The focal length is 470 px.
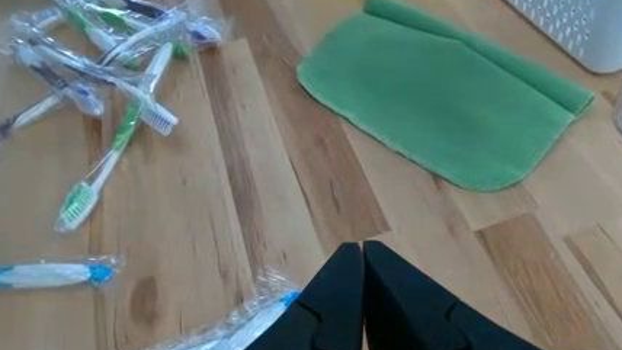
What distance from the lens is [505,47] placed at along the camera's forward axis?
0.364m

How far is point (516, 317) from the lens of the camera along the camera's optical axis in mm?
239

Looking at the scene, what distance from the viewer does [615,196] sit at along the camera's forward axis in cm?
27.2

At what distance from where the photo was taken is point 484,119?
0.315 meters

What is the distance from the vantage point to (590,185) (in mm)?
279

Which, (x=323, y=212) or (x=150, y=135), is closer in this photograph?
(x=323, y=212)

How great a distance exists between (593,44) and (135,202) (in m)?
0.334

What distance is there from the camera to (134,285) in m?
0.284

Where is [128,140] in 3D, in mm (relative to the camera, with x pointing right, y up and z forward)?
(-138, 26, 359)

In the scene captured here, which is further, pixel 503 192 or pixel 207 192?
pixel 207 192

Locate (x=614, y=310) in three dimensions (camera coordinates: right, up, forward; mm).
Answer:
(155, -69, 234)

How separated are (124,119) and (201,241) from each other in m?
0.125

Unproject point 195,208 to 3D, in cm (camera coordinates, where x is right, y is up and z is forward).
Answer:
(-7.6, -2.2, 31.2)

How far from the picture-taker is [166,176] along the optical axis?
0.332 meters

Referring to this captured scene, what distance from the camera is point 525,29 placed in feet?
1.221

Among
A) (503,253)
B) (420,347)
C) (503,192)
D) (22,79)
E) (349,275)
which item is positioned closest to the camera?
(420,347)

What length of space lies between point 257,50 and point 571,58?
0.248 metres

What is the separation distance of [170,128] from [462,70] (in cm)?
21.6

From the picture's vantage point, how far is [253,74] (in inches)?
15.17

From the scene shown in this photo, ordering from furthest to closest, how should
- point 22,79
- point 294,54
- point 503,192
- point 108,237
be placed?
point 22,79 → point 294,54 → point 108,237 → point 503,192

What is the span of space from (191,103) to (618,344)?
320 mm

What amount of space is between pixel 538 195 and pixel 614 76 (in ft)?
0.412

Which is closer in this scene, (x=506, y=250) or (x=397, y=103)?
(x=506, y=250)
